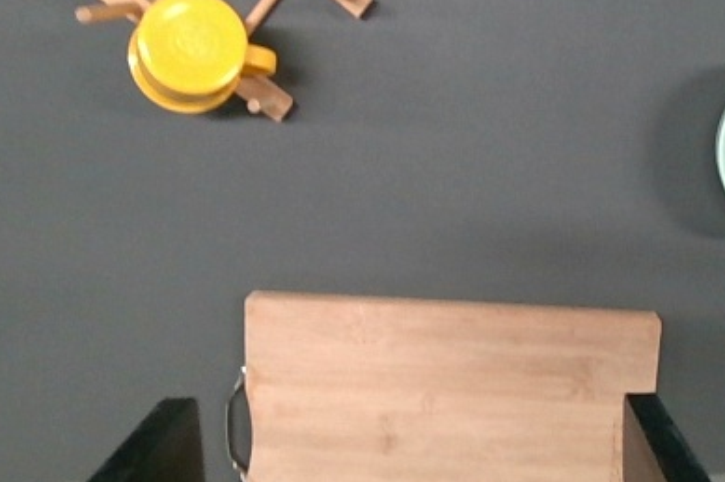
Q: Quick check: fingertips to the board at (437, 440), along the approach axis, how far? [m]
A: Roughly 0.404 meters.
